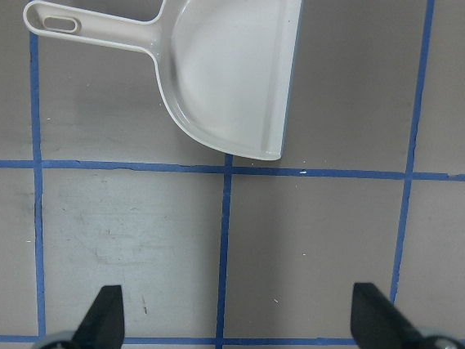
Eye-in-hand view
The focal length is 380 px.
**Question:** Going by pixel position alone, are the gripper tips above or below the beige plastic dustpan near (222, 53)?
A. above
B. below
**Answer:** B.

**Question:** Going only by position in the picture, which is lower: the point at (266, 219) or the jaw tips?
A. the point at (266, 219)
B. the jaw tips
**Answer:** B.

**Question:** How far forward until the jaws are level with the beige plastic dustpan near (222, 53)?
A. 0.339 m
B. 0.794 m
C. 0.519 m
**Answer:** A.

